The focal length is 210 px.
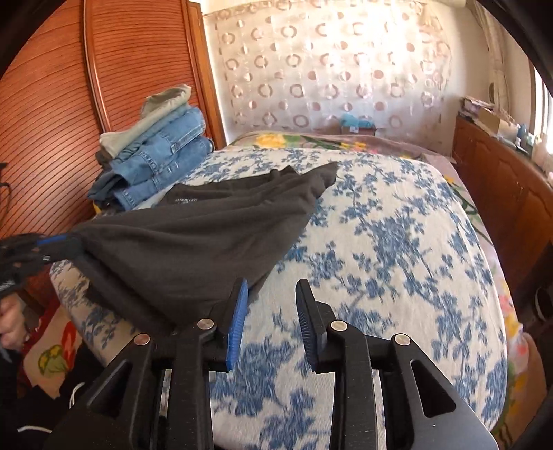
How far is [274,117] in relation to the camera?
1983mm

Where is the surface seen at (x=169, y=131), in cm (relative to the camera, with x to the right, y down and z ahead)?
(-19.7, -19.1, 34.8)

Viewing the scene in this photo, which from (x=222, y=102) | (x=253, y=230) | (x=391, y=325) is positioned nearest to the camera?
(x=391, y=325)

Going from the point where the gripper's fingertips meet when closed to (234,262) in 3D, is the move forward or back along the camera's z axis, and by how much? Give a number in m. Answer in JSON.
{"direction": "forward", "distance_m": 0.070}

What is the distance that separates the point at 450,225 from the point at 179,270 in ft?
1.06

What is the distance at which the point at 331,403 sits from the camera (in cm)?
10.4

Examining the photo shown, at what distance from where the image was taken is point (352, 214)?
249 mm

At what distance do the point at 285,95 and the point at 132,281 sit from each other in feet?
7.00

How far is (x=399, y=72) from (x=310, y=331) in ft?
6.94

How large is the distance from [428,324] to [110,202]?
529 mm

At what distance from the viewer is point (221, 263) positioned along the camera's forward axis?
198mm

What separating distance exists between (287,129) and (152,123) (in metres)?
1.93

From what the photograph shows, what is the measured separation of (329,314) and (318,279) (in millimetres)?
102

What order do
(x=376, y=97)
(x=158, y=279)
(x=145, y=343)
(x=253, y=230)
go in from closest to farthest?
(x=145, y=343) → (x=158, y=279) → (x=253, y=230) → (x=376, y=97)

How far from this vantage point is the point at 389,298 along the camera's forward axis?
158 mm

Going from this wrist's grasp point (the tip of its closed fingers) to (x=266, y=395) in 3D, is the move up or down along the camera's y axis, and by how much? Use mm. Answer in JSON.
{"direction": "down", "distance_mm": 78}

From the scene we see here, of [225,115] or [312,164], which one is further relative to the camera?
[225,115]

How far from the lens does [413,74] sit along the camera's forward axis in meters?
1.16

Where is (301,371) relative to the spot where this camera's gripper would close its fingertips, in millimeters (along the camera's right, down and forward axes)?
(21, 64, -3)

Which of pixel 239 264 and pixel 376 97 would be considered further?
pixel 376 97

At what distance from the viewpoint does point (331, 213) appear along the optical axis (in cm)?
25.6

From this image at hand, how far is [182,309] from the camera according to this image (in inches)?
6.08

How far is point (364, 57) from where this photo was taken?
1267mm

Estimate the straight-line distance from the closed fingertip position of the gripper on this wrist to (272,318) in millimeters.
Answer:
49

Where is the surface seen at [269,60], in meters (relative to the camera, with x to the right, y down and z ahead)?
(-0.013, -1.616, 1.575)

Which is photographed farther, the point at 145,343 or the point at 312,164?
the point at 312,164

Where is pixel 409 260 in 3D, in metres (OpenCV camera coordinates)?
(0.140, 0.031, 0.182)
